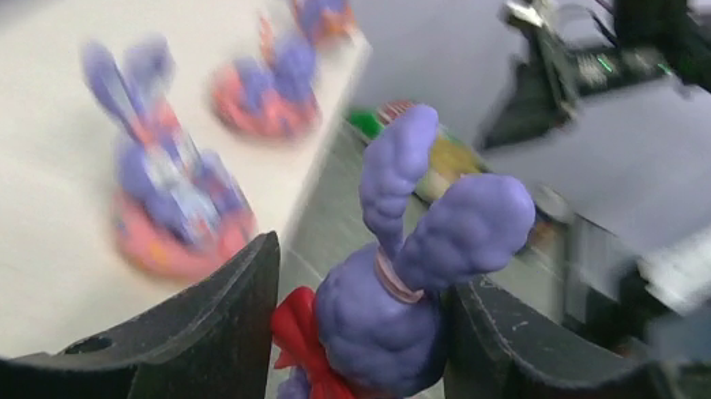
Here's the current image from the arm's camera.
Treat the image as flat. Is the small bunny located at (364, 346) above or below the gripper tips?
below
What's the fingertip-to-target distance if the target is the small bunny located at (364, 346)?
3.0 cm
